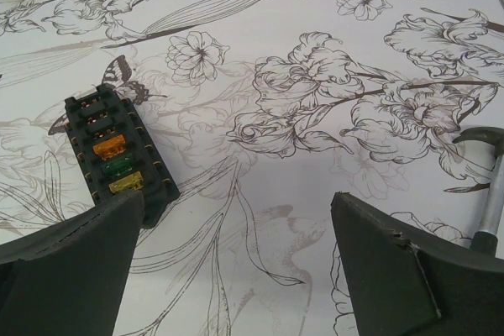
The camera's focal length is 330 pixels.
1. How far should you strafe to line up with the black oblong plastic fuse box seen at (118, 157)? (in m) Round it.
Left 0.07 m
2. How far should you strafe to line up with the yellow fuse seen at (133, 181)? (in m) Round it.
Left 0.06 m
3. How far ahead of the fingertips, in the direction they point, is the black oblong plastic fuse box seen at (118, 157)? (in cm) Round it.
5 cm
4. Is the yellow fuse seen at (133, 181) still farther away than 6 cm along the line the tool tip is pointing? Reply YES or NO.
NO
